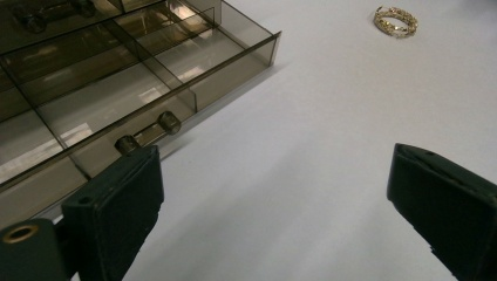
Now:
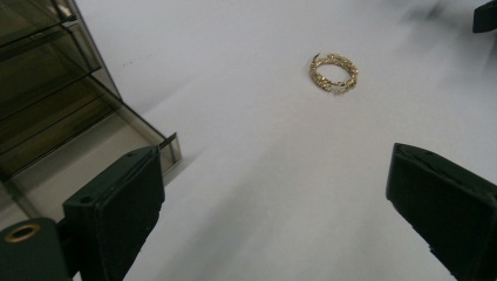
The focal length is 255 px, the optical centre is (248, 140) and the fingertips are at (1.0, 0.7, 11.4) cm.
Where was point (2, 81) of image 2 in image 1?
out of view
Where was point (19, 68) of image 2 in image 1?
out of view
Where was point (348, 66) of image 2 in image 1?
[408, 18]
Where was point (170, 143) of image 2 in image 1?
[276, 39]
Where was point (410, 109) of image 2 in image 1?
[466, 54]
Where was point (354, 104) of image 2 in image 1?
[414, 47]
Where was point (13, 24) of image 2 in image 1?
out of view
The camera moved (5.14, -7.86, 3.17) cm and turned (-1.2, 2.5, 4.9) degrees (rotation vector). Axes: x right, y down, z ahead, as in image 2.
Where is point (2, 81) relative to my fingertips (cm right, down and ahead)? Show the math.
Same point in image 1: out of view, so can't triangulate
Estimated depth ≈ 12.6 cm
Right of the camera = (x − centre x) × depth ÷ focal length = (2 − 248) × 12.6 ÷ 255 = -12.2 cm
Down from the camera = (y − centre y) × depth ÷ focal length = (81 − 140) × 12.6 ÷ 255 = -2.9 cm
From the fingertips = (right, down, depth) − fingertips = (-12.2, -2.9, 12.6) − (1.0, 0.7, 11.4) = (-13.2, -3.6, 1.2) cm
Between the fingers? no
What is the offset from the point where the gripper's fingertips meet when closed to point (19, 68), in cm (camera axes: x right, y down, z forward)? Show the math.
Same point in image 1: out of view, so can't triangulate
Estimated depth ≈ 12.8 cm
Right of the camera = (x − centre x) × depth ÷ focal length = (19 − 248) × 12.8 ÷ 255 = -11.5 cm
Down from the camera = (y − centre y) × depth ÷ focal length = (68 − 140) × 12.8 ÷ 255 = -3.6 cm
From the fingertips = (right, down, depth) − fingertips = (-11.5, -3.6, 12.8) − (1.0, 0.7, 11.4) = (-12.5, -4.3, 1.4) cm
Between the fingers? no
